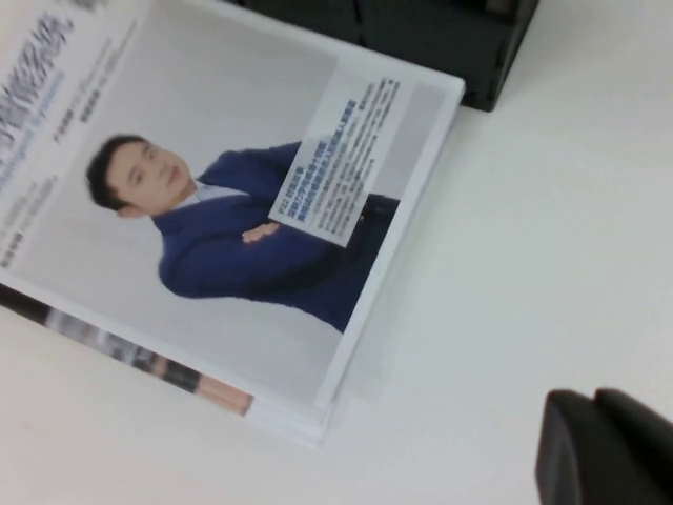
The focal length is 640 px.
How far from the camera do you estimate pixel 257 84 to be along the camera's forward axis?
395mm

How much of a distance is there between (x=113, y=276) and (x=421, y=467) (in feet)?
0.69

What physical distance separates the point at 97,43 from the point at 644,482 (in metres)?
0.42

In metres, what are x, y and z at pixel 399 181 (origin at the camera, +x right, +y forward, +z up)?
(0.037, 0.367, 0.049)

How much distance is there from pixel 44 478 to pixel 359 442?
7.35 inches

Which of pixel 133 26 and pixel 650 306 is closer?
pixel 650 306

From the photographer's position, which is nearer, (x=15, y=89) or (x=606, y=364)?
(x=606, y=364)

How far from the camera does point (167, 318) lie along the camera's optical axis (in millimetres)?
375

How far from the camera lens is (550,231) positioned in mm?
371

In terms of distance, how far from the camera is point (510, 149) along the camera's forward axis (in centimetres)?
38.4

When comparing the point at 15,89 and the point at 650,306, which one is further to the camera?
the point at 15,89

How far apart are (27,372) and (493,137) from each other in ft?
1.04

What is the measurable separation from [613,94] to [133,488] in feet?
1.20

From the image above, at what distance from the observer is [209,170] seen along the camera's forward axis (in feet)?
1.28

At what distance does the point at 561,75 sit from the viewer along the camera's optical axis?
0.39 m

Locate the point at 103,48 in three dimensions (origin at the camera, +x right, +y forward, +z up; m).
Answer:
(-0.150, 0.417, 0.141)

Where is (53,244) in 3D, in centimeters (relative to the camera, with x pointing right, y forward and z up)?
(-17.3, 39.5, 1.3)

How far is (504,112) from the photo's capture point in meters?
0.39

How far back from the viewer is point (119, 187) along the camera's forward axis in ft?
1.30

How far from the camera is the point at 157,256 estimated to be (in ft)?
1.26

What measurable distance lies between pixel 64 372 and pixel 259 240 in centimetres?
14.3
